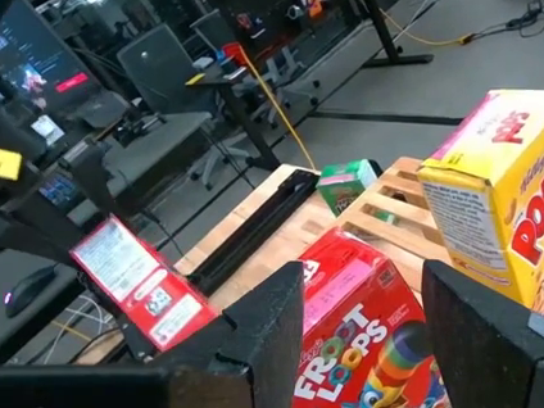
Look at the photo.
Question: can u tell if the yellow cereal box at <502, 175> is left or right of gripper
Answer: right

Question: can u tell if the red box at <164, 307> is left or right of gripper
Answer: left

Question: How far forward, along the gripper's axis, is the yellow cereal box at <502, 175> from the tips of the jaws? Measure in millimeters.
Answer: 72 mm

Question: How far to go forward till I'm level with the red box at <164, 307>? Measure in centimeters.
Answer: 15 cm

